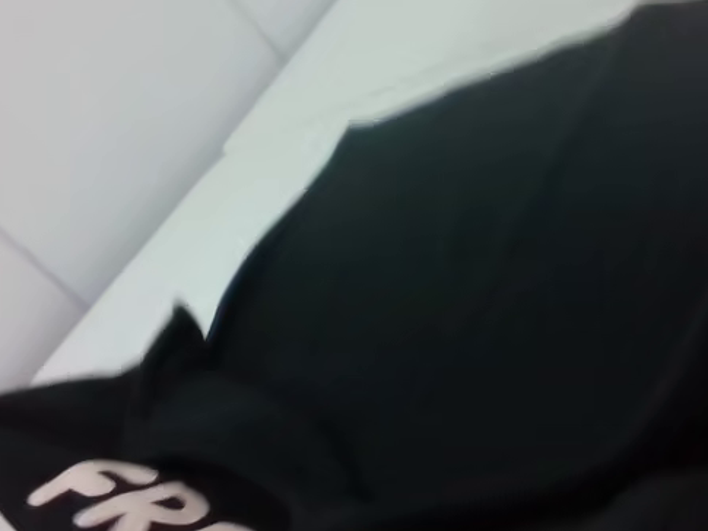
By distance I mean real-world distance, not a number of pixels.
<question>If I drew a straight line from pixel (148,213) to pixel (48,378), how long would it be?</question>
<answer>9.8 inches</answer>
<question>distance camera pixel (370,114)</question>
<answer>29.5 inches</answer>
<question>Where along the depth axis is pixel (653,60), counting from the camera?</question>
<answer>18.3 inches</answer>
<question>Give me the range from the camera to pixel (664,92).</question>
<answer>17.2 inches</answer>
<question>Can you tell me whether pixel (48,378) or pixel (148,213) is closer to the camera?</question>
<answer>Pixel (48,378)</answer>
